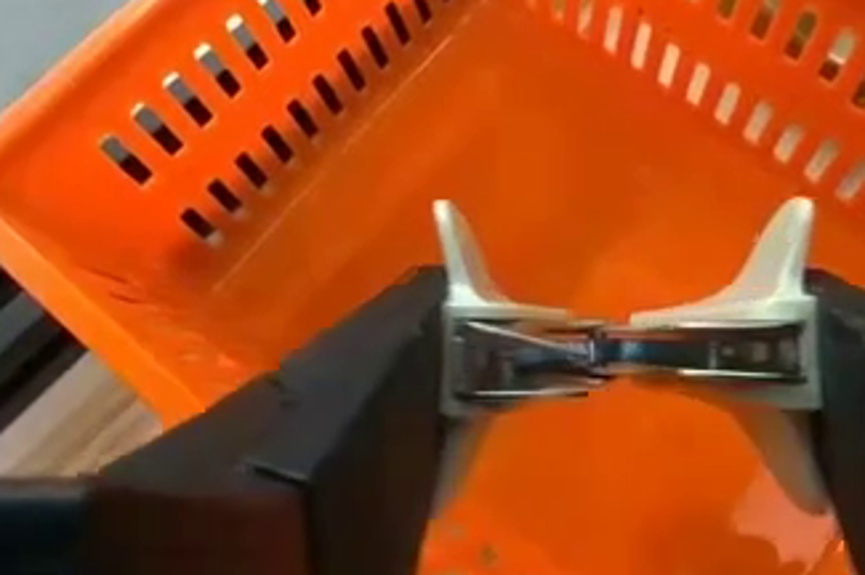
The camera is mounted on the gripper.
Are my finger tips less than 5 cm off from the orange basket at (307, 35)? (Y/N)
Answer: N
